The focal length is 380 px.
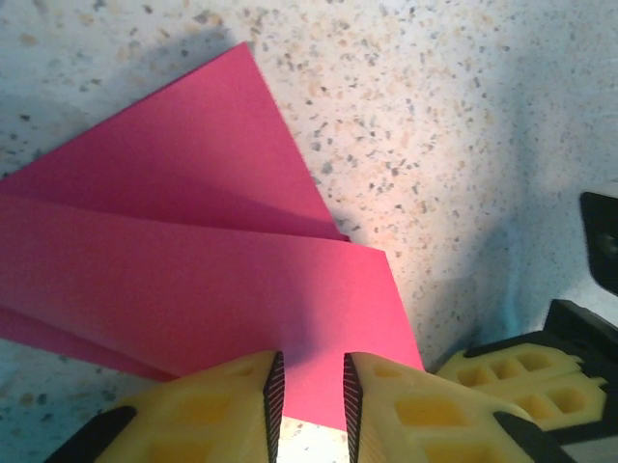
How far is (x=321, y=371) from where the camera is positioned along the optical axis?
10.6 centimetres

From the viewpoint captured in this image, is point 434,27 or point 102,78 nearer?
point 102,78

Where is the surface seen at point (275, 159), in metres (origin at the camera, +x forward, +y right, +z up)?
(0.090, -0.008, 0.017)

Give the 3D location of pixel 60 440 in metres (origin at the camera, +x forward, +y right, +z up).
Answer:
(0.071, -0.048, -0.040)

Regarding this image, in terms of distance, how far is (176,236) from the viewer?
7.7 cm

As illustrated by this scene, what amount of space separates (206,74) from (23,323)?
0.057 meters

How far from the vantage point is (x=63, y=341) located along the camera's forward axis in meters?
0.069

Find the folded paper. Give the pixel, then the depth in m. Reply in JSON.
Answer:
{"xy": [194, 260], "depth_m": 0.079}

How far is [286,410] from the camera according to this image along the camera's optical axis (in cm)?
10.2

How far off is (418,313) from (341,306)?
4.9 cm

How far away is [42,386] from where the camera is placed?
0.068m

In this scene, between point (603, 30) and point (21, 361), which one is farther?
point (603, 30)

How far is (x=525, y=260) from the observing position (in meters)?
0.197

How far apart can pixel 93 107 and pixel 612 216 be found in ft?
0.511

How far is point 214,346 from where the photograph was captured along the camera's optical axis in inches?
3.34

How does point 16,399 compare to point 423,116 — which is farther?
point 423,116

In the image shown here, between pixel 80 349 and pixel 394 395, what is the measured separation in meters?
0.059

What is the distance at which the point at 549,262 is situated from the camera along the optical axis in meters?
0.220
